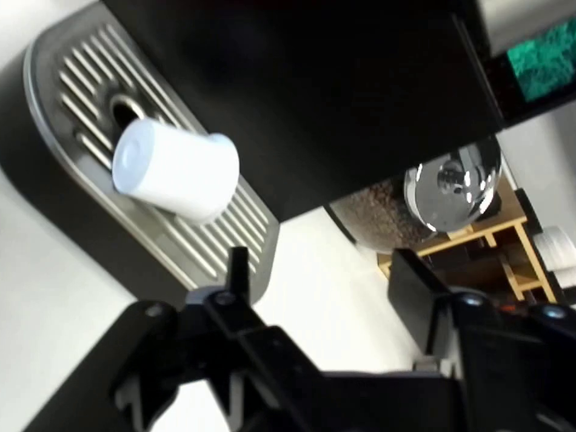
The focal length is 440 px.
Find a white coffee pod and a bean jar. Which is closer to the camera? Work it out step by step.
White coffee pod: at (176, 173), depth ≈ 21.5 cm
Bean jar: at (373, 215), depth ≈ 55.6 cm
Compare the depths: 21.5 < 55.6
Closer: white coffee pod
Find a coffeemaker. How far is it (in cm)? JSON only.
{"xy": [79, 67], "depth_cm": 22.6}
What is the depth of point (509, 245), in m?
0.666
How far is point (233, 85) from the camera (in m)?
0.290
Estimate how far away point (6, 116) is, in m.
0.207
